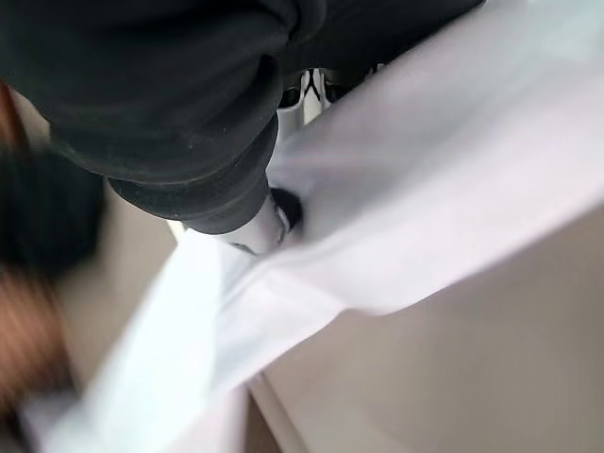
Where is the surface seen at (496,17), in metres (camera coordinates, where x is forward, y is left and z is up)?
(0.080, -0.057, 0.061)

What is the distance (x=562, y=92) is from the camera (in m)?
0.08

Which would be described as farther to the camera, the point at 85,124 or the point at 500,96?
the point at 500,96

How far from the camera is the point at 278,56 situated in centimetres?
7.0

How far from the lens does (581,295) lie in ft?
0.27

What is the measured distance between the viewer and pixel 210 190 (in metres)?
0.06

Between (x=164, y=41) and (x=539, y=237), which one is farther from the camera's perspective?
(x=539, y=237)

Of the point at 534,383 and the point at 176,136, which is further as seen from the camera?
the point at 534,383

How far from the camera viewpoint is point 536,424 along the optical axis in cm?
8.6

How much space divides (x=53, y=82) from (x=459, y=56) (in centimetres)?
9.8

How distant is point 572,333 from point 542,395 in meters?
0.02

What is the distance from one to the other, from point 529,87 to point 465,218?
0.134 ft

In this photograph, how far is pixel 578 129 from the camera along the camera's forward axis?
8.4 cm

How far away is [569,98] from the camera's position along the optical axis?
0.08 metres

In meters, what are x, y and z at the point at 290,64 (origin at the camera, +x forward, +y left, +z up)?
(0.077, 0.000, 0.045)

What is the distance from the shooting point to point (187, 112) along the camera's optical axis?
4.6cm

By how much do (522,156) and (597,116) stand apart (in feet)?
0.07

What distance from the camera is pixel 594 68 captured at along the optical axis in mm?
79

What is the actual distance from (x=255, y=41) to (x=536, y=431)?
123 mm

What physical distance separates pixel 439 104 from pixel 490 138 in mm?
18

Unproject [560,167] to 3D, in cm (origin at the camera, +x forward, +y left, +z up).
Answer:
(8.8, -8.0, 2.2)
